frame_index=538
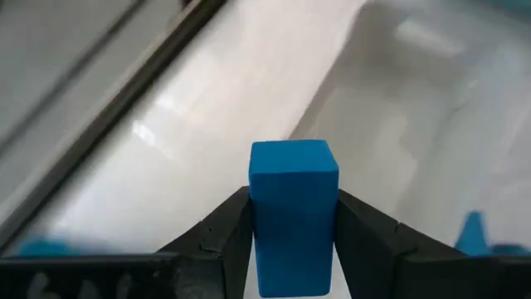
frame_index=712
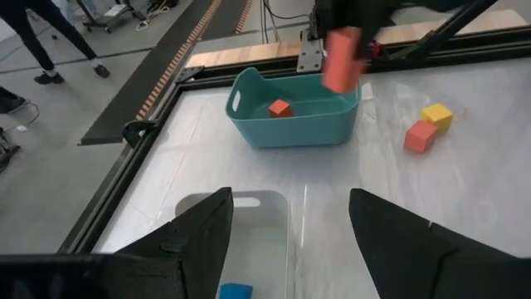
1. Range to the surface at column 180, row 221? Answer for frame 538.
Somewhere near 28.8 cm.
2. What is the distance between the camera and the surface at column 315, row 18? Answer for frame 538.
About 36.6 cm.
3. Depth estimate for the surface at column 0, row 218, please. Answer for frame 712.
It's 171.2 cm away.
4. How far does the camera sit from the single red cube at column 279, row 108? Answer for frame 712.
It's about 46.0 cm away.
